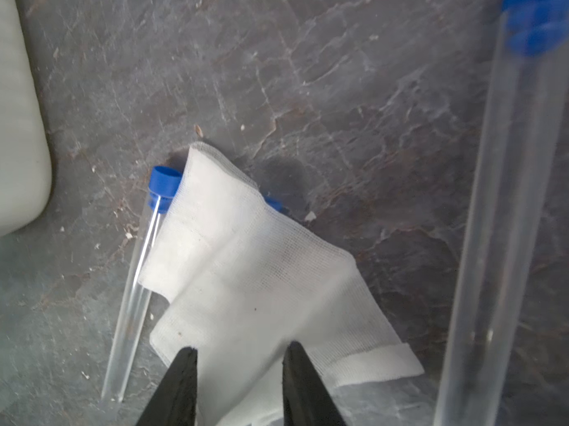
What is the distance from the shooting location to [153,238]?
149 mm

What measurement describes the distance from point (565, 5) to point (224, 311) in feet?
0.451

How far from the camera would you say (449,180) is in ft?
0.336

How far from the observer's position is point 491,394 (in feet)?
0.347

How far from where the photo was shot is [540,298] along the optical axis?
99 millimetres

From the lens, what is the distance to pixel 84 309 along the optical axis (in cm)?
17.9

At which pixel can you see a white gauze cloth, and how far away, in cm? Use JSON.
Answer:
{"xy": [246, 271], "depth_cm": 11.6}

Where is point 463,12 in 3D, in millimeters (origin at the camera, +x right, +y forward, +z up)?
(54, 97, 58)

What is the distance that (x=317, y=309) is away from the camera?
0.112 metres

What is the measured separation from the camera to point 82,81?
0.156m

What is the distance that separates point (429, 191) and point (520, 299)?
0.040 m

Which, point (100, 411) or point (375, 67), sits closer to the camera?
point (375, 67)

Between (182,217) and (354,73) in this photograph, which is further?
(182,217)

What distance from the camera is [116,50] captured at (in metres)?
0.145

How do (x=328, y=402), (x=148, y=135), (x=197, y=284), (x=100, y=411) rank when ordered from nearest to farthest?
1. (x=328, y=402)
2. (x=197, y=284)
3. (x=148, y=135)
4. (x=100, y=411)

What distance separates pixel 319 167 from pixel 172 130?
0.079 m

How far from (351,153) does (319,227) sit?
0.097ft

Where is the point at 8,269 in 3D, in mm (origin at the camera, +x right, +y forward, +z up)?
(-252, 214, -49)
